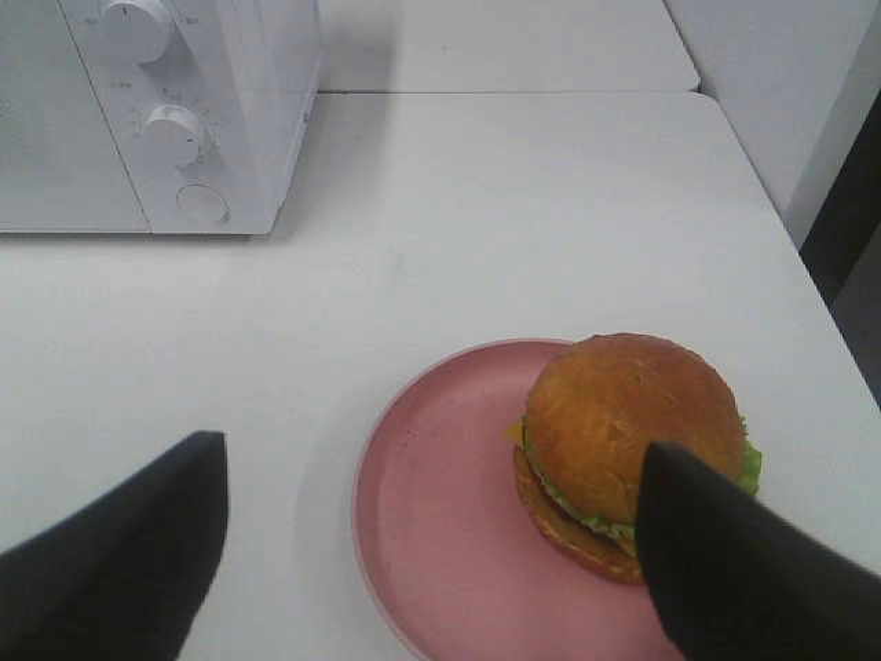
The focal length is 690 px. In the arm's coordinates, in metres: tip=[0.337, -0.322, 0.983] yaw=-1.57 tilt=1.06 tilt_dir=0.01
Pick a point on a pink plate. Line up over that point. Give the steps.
Pink plate: pixel (454, 539)
Spot straight below the gripper: below the picture
Gap right in the picture: about 0.010 m
Gap up in the picture: about 0.083 m
Picture right, in the arm's axes = (cos(yaw), sin(yaw)) = (cos(-1.57), sin(-1.57)) = (0.001, -1.000)
Picture up, in the arm's axes = (-sin(yaw), cos(yaw)) = (1.000, 0.001)
Move = gap right * picture right + gap up * picture up = 0.010 * (0.001, -1.000) + 0.083 * (1.000, 0.001) = (0.083, -0.010) m
Goal = tip + move = (0.337, -0.322) + (0.083, -0.010) = (0.420, -0.332) m
Length of the move = sqrt(0.083^2 + (-0.010)^2) = 0.084 m
Lined up to begin with (within 0.02 m)? 0.084 >= 0.02, so no
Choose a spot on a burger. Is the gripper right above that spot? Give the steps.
Burger: pixel (629, 446)
Spot straight below the gripper: below the picture
Gap right in the picture: about 0.082 m
Gap up in the picture: about 0.087 m
Picture right, in the arm's axes = (cos(yaw), sin(yaw)) = (cos(-1.57), sin(-1.57)) = (0.001, -1.000)
Picture up, in the arm's axes = (-sin(yaw), cos(yaw)) = (1.000, 0.001)
Move = gap right * picture right + gap up * picture up = 0.082 * (0.001, -1.000) + 0.087 * (1.000, 0.001) = (0.087, -0.082) m
Goal = tip + move = (0.337, -0.322) + (0.087, -0.082) = (0.424, -0.404) m
Length of the move = sqrt(0.087^2 + (-0.082)^2) = 0.120 m
Lined up (within 0.02 m)? 0.120 >= 0.02, so no
